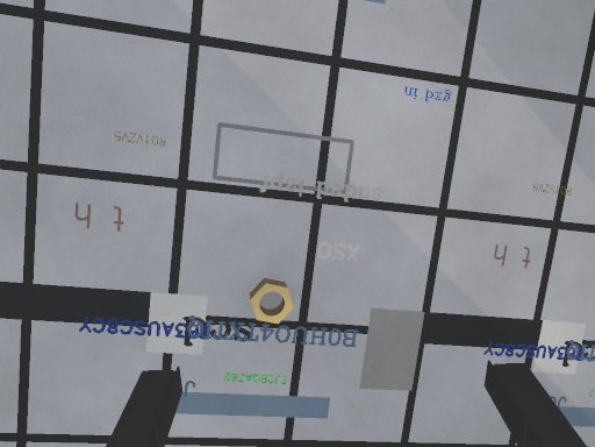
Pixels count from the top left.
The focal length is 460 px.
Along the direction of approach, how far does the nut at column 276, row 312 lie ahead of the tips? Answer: 45 millimetres
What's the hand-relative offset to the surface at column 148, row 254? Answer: left 73 millimetres / up 22 millimetres / forward 48 millimetres
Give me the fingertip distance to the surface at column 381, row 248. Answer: 70 millimetres
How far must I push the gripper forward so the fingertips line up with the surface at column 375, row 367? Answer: 51 millimetres
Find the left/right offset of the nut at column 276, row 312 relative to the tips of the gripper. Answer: left 21 millimetres
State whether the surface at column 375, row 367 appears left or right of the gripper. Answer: right
